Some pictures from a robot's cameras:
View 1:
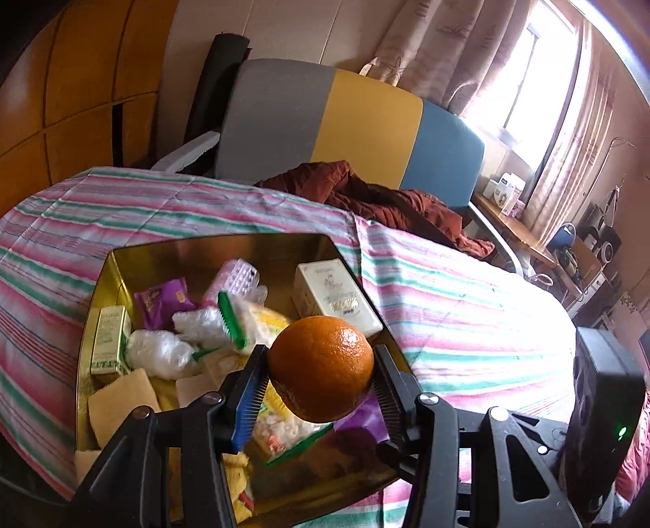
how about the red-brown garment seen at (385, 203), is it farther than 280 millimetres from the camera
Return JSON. {"value": true}
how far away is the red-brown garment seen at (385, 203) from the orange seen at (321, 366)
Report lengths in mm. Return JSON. {"value_mm": 598}
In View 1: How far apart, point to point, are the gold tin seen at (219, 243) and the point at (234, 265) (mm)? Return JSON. {"value_mm": 38}
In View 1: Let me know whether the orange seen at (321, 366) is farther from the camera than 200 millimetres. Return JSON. {"value": false}
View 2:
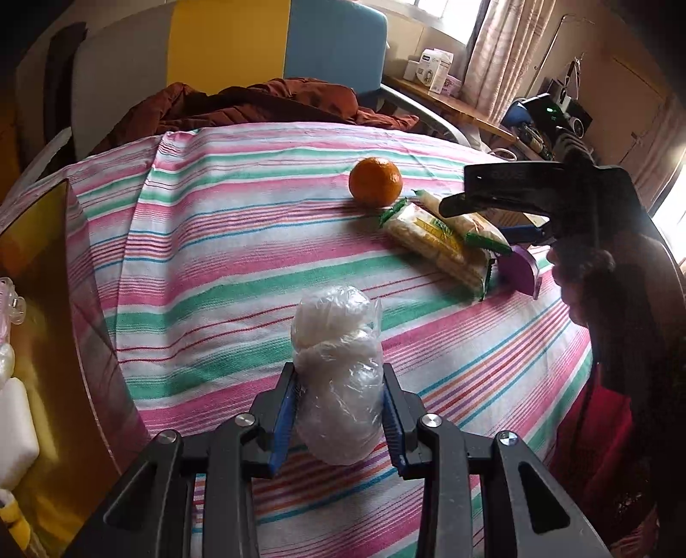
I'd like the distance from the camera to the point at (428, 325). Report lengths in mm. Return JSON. {"value_mm": 177}
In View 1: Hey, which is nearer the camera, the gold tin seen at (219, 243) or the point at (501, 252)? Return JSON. {"value": "gold tin seen at (219, 243)"}
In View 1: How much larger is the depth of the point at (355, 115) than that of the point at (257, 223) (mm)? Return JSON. {"value_mm": 405}
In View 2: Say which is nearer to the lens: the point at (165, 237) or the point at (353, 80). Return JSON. {"value": "point at (165, 237)"}
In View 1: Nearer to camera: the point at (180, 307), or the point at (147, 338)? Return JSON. {"value": "point at (147, 338)"}
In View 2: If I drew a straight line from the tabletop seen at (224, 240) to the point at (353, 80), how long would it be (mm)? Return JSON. {"value_mm": 923}
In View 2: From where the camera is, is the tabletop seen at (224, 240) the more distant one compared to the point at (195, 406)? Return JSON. {"value": true}
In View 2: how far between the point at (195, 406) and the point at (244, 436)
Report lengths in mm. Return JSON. {"value_mm": 71}
